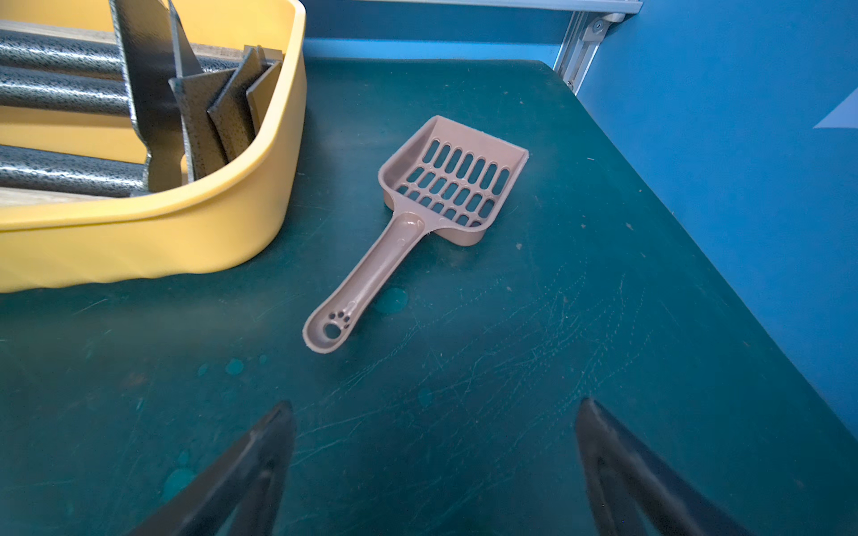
Give me the in-plane correction for aiming the gripper at the grey slotted scoop.
Answer: right by 1.5 cm / up by 3.5 cm
Give me the in-plane correction for aiming the gripper at the speckled grey shaft near (85,168).
Answer: left by 19.5 cm / up by 5.5 cm
Give me the in-plane correction for aiming the gripper at the yellow storage box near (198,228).
Answer: left by 10.9 cm / up by 3.7 cm
Along the gripper's axis, how far is the yellow storage box ahead of the jaws?
Answer: around 6.9 cm
